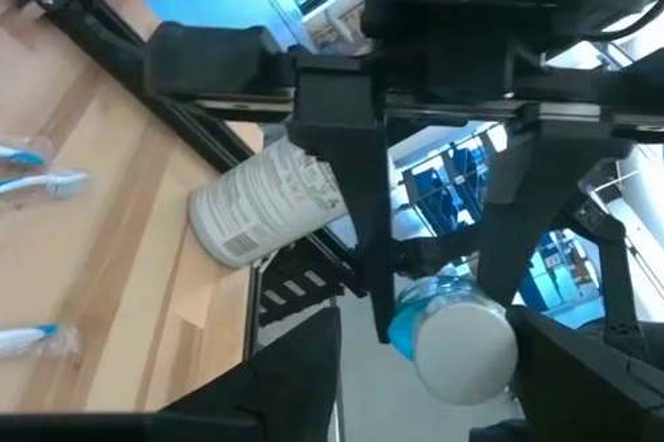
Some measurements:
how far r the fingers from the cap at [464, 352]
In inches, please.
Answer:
Roughly 0.6 in.
